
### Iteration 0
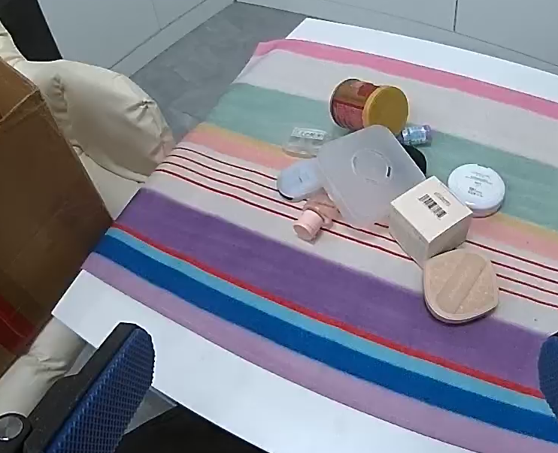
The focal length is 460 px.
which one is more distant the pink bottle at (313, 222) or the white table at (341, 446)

the pink bottle

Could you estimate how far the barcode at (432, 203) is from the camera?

367 mm

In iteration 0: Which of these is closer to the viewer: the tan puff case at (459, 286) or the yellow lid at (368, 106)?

the tan puff case


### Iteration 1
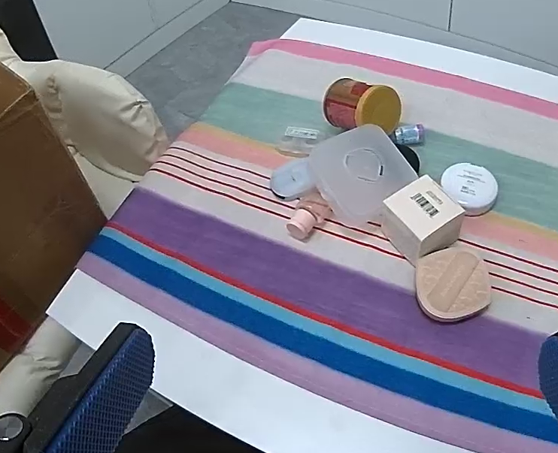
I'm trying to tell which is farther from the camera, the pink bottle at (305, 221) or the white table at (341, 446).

the pink bottle

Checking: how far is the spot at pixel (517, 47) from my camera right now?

1116 mm

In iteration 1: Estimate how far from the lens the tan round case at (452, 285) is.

351 mm


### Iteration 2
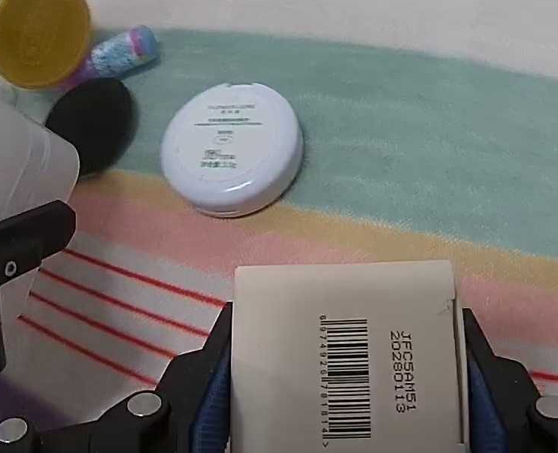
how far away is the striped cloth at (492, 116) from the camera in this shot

172 mm

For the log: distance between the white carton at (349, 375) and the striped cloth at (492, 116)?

133 mm


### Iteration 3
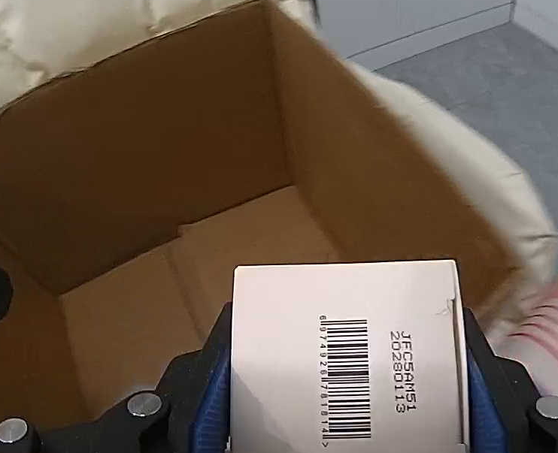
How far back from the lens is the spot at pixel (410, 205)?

254 mm

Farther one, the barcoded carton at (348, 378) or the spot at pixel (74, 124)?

the spot at pixel (74, 124)

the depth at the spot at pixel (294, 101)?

365 mm

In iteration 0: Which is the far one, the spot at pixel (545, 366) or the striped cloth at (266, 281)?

the striped cloth at (266, 281)

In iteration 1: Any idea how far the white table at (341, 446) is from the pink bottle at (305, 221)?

195 mm

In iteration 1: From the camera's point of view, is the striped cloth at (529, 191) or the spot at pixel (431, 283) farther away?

the striped cloth at (529, 191)

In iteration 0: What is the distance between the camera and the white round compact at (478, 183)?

407 mm

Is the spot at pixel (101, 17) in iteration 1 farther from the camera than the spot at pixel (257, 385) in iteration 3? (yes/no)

yes

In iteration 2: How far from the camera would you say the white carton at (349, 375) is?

90 mm

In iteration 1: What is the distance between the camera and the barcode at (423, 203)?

369 mm

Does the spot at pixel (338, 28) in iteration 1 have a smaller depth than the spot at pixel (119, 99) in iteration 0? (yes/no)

no

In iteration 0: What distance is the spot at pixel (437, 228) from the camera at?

354 mm

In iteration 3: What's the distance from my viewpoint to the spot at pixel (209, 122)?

383 mm

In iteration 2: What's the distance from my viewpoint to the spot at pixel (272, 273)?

101 mm

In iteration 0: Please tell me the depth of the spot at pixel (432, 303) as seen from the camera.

346 mm

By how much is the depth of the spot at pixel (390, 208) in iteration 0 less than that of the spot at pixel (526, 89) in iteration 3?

750 mm

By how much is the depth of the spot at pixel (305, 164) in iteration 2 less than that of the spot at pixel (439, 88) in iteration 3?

1010 mm

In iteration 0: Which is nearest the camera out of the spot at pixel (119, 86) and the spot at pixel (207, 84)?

the spot at pixel (119, 86)

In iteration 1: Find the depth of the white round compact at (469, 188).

405 mm

